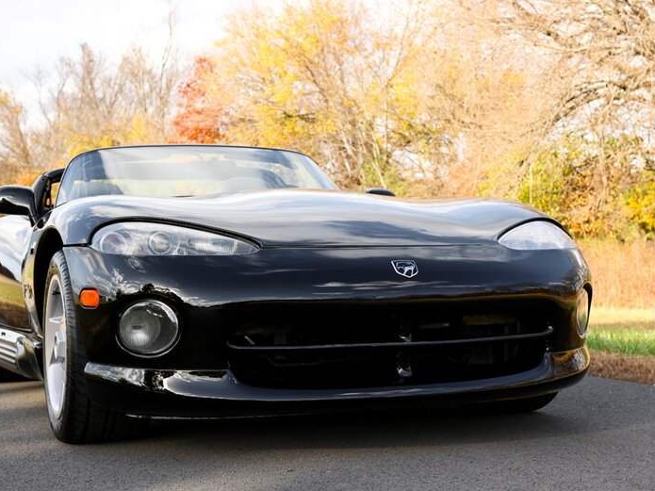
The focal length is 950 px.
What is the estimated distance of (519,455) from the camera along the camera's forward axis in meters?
3.40

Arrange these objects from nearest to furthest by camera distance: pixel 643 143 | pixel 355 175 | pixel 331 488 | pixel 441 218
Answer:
pixel 331 488
pixel 441 218
pixel 643 143
pixel 355 175

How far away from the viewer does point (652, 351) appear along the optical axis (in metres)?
6.40

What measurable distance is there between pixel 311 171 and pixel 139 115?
38047mm

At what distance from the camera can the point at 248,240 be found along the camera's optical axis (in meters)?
3.40

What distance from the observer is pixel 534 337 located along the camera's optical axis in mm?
3581

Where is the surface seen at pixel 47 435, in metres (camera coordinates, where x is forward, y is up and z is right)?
(3.98, -0.80, -1.18)

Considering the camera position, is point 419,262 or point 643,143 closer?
point 419,262

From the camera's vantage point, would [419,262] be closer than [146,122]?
Yes

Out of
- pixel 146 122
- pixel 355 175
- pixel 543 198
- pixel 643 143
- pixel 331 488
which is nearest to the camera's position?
pixel 331 488

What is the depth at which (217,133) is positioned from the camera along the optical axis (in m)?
32.7

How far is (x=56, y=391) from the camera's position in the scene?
3.85 meters

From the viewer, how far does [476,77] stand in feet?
48.3

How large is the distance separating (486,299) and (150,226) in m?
1.25

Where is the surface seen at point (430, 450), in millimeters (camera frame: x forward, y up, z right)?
(3473, -750, 377)

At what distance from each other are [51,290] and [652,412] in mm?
2695

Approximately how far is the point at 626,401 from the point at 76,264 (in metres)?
2.70

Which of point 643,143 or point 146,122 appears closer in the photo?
point 643,143

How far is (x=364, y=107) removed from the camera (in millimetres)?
21749

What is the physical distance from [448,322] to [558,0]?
1109 cm

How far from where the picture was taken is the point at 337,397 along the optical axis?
10.7 ft

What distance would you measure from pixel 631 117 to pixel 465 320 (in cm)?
1074

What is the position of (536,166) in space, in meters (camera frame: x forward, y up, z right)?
(14.65, 1.23, 3.24)
